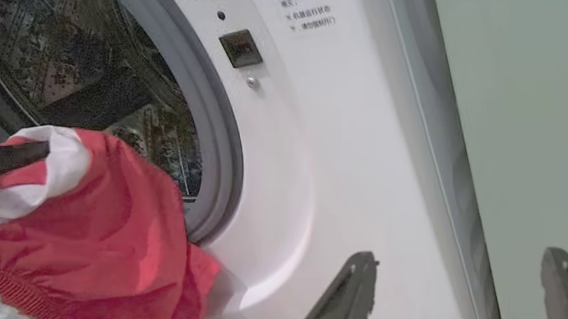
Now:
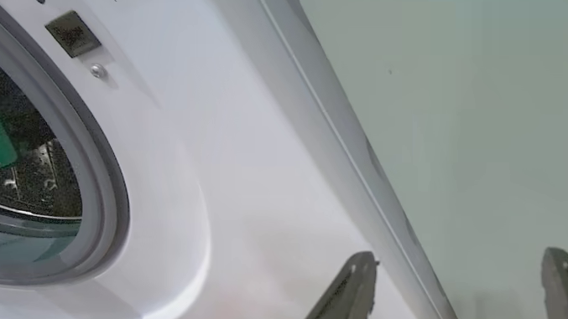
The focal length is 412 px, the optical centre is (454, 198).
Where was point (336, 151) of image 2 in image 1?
[437, 179]
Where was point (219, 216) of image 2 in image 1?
[320, 219]
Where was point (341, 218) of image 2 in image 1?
[426, 238]
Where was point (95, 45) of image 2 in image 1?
[257, 61]
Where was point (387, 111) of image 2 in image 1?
[493, 152]
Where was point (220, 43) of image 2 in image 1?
[369, 76]
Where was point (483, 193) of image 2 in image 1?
[560, 236]
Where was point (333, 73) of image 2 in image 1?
[452, 112]
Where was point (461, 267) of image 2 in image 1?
[522, 300]
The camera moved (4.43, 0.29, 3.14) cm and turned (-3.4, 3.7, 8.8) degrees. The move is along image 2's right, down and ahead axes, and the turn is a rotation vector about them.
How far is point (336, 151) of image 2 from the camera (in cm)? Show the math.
Same point in image 1: (437, 179)
Lens distortion: small
Corrected for the turn = (437, 179) rotated by (3.4, -3.7, -8.8) degrees = (406, 159)
Disparity in x = 406 - 336 = 70 px
Pixels from centre = 406 - 454 = -48 px
Depth = (focal length * move right - pixels from centre * move ahead) / disparity = (412 * 4.43 - (-48) * 3.14) / 70 = (1825.16 - (-150.72)) / 70 = 1975.88 / 70 = 28.2 cm
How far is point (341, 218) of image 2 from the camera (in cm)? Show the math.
Same point in image 1: (426, 238)
Lens distortion: small
Corrected for the turn = (426, 238) rotated by (3.4, -3.7, -8.8) degrees = (404, 220)
Disparity in x = 404 - 341 = 63 px
Pixels from centre = 404 - 454 = -50 px
Depth = (focal length * move right - pixels from centre * move ahead) / disparity = (412 * 4.43 - (-50) * 3.14) / 63 = (1825.16 - (-157)) / 63 = 1982.16 / 63 = 31.5 cm
